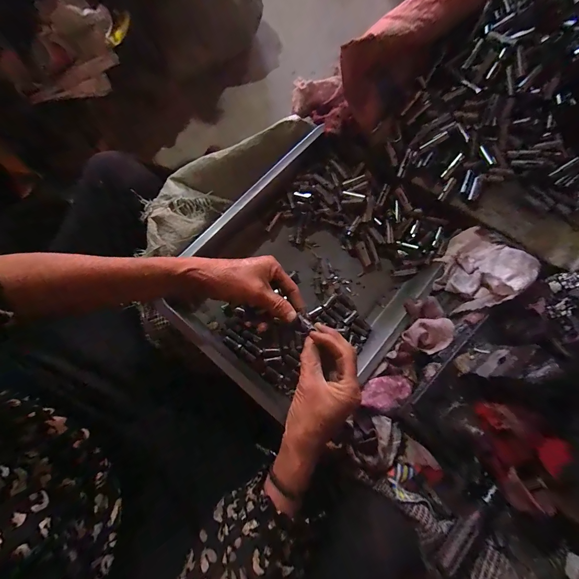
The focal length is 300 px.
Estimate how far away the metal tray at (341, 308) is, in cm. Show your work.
Edge pixels: (225, 211), (385, 356)
Actual size ≈ 30.3 cm
Apparent size = sqrt((385 - 225)^2 + (356 - 211)^2) = 216 px
Depth = focal length * actual size / apparent size = 300 * 30.3 / 216 = 42.1 cm
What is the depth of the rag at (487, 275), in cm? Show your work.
Edge pixels: (443, 270), (541, 270)
Actual size ≈ 12.7 cm
Apparent size = 541 - 443 = 98 px
Depth = focal length * actual size / apparent size = 300 * 12.7 / 98 = 38.9 cm
